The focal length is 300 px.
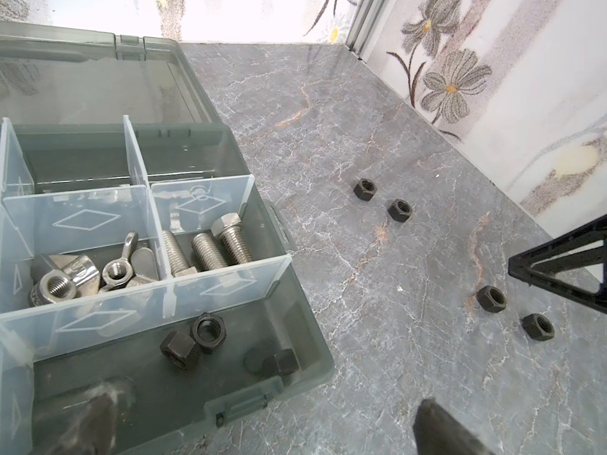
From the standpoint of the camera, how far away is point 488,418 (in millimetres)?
241

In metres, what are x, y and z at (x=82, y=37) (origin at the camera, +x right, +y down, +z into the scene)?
(-0.246, -0.197, 0.314)

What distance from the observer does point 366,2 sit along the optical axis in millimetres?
609

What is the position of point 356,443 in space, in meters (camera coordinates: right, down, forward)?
(0.032, 0.128, 0.193)

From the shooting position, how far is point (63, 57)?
294mm

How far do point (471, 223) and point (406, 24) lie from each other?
0.397 metres

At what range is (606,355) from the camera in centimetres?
33.6

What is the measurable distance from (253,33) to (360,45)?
243mm

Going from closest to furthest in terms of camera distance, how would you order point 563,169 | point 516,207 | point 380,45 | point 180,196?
point 180,196 → point 516,207 → point 563,169 → point 380,45

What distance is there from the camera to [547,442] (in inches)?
9.81

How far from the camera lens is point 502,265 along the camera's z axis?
361mm

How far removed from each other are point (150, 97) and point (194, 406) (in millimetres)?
285

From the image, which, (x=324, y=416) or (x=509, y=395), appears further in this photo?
(x=509, y=395)

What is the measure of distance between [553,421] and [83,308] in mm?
344

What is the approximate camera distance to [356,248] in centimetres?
29.4

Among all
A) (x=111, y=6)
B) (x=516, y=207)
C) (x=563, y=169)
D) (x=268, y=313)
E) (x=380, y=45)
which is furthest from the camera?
(x=380, y=45)

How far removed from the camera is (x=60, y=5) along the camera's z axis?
12.85 inches

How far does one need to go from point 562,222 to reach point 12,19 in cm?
76.3

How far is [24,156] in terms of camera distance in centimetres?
18.4

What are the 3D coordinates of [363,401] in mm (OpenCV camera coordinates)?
(39, 111, 210)

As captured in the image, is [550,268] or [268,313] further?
[550,268]

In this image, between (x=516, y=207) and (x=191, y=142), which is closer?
(x=191, y=142)

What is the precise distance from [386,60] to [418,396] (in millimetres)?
593
